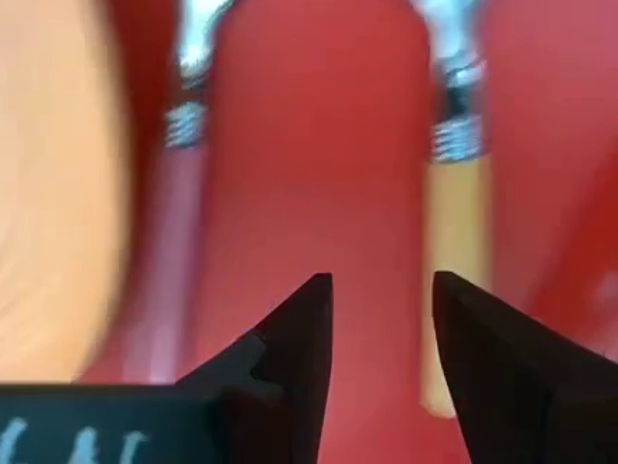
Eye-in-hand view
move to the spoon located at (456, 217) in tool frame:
2.1 centimeters right, 1.2 centimeters up, 1.8 centimeters forward
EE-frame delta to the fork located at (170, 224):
5.8 centimeters left, 0.7 centimeters up, 2.4 centimeters forward
